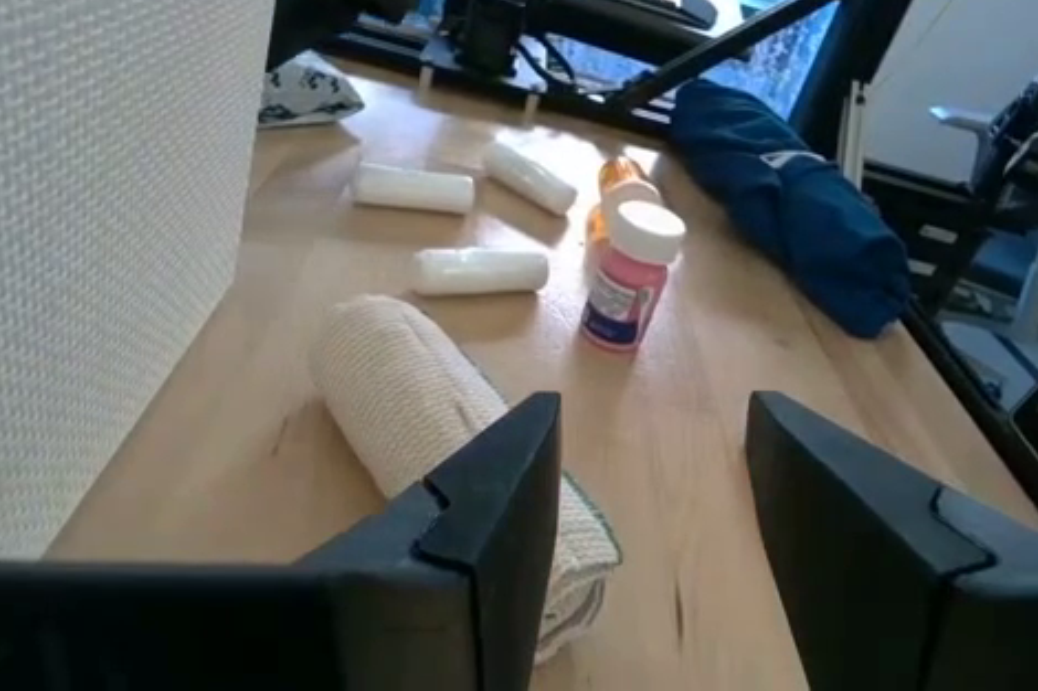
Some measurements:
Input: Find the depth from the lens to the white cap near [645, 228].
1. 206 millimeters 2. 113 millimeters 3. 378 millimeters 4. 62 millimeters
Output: 3.
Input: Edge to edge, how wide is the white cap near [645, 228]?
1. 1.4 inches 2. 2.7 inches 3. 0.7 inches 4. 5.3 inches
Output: 1.
